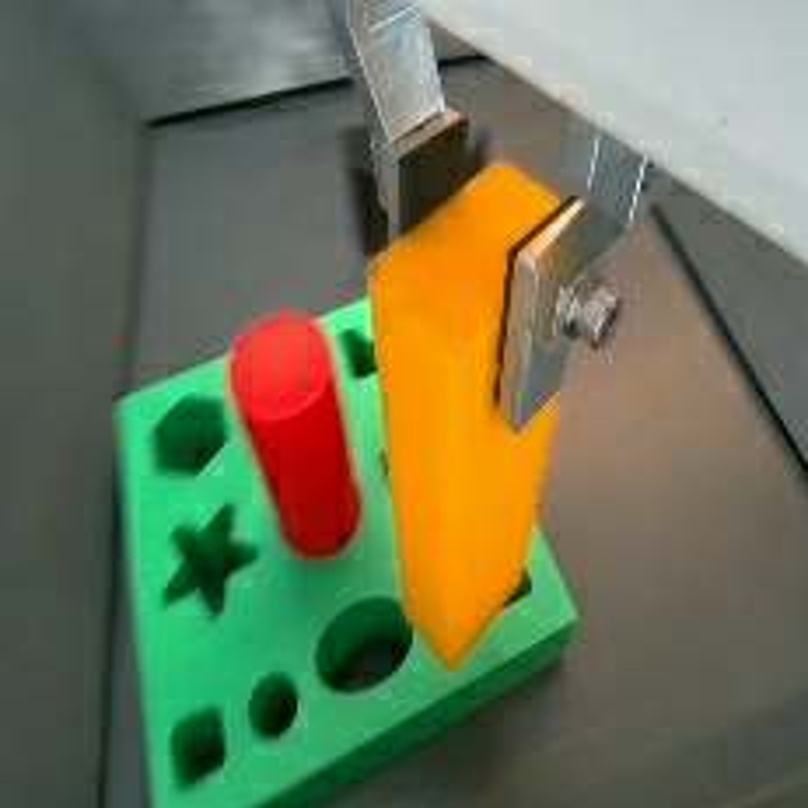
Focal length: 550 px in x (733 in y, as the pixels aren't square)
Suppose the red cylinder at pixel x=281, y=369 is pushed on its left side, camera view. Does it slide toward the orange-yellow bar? Yes
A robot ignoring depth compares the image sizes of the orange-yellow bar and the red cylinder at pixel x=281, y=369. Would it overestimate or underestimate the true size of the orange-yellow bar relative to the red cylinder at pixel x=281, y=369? Overestimate
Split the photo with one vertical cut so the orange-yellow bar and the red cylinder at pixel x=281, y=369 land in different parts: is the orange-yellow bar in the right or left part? Right
